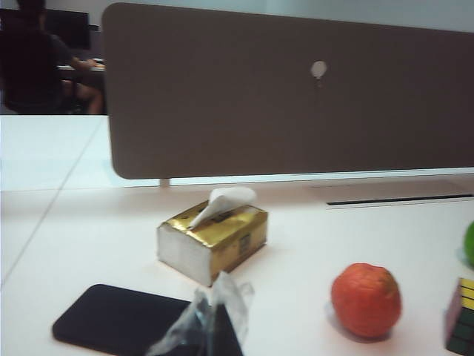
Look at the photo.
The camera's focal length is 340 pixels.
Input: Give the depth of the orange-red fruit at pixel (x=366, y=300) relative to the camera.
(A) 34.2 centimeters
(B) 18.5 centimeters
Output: A
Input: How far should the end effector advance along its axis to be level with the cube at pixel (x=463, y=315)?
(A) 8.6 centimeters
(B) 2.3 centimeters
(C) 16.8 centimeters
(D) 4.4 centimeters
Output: C
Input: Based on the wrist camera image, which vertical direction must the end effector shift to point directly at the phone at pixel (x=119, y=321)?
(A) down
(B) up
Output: A
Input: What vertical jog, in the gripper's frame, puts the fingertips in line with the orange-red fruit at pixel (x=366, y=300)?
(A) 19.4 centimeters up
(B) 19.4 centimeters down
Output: B
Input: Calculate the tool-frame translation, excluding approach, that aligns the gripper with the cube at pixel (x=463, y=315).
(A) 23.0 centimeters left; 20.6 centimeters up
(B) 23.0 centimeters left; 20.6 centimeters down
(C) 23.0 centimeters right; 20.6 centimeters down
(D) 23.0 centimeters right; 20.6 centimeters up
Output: C
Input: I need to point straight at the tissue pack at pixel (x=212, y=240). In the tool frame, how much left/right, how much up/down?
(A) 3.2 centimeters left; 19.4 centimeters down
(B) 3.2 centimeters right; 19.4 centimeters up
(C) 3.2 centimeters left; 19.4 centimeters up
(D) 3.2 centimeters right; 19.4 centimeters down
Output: A
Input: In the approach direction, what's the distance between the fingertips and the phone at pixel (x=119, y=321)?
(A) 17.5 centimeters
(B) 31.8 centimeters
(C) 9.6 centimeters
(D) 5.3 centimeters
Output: A
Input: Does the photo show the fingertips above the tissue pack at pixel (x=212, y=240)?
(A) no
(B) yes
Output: A
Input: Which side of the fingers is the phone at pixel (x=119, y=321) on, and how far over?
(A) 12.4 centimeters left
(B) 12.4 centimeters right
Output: A
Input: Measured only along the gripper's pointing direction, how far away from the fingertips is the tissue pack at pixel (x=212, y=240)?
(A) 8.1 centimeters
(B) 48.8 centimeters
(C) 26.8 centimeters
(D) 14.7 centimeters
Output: C
